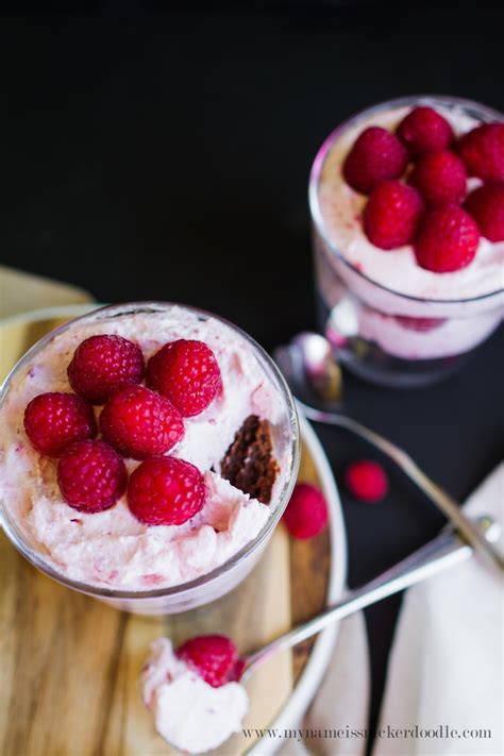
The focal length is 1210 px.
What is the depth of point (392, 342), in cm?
39.5
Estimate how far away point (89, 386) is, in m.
0.31
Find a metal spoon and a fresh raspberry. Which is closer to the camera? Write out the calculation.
Metal spoon: at (378, 589), depth ≈ 36.4 cm
Fresh raspberry: at (140, 422), depth ≈ 29.3 cm
Depths: 29.3 < 36.4
Closer to the camera: fresh raspberry
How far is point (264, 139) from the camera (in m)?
0.47
